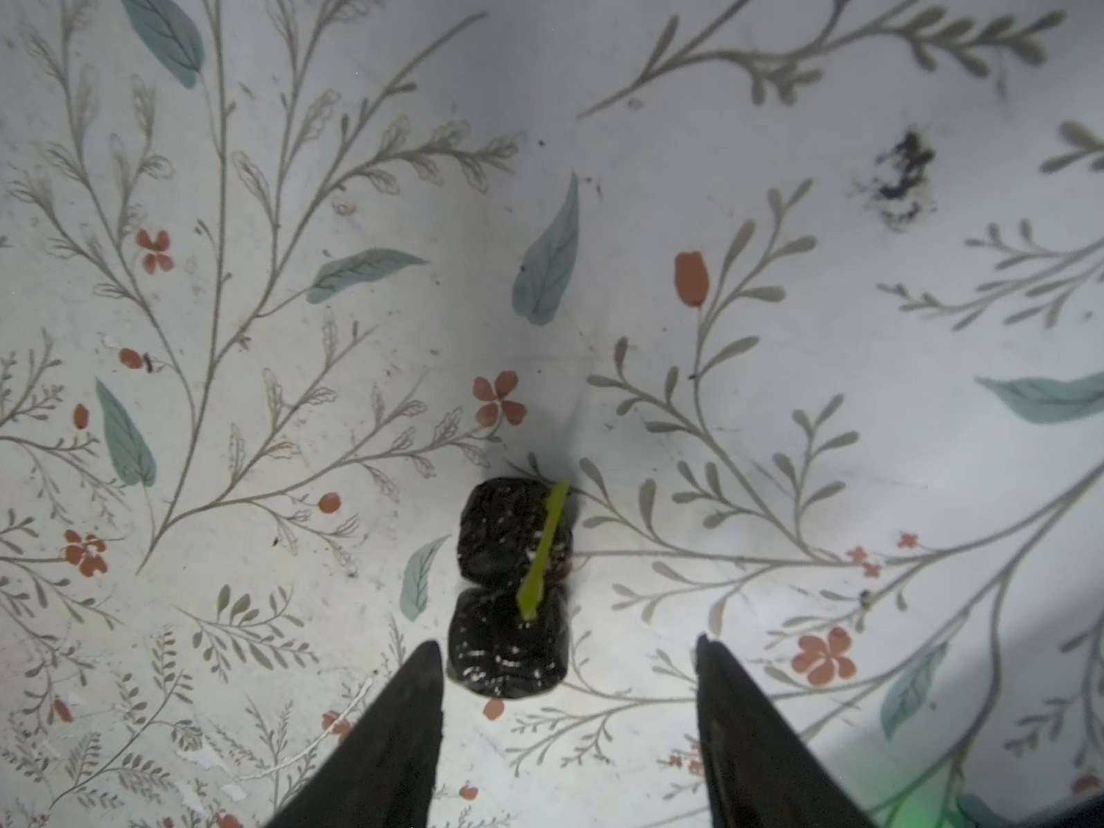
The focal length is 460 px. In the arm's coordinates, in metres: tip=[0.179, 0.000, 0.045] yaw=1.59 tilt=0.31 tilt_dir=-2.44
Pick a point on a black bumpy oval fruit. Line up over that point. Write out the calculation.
Black bumpy oval fruit: pixel (507, 657)
Where the gripper would land: (592, 572)
Error right in the image: about -0.017 m
Error up in the image: about -0.009 m
Image right, in the arm's axes = (cos(yaw), sin(yaw)) = (cos(1.59), sin(1.59)) = (-0.019, 1.000)
Image up, in the arm's axes = (-sin(yaw), cos(yaw)) = (-1.000, -0.019)
Move = error right * image right + error up * image up = -0.017 * (-0.019, 1.000) + (-0.009) * (-1.000, -0.019) = (0.009, -0.017) m
New position = tip + move = (0.179, 0.000) + (0.009, -0.017) = (0.188, -0.017) m
Distance to move = sqrt(0.009^2 + (-0.017)^2) = 0.019 m
Lined up before the move (within 0.02 m)? 0.019 < 0.02, so yes
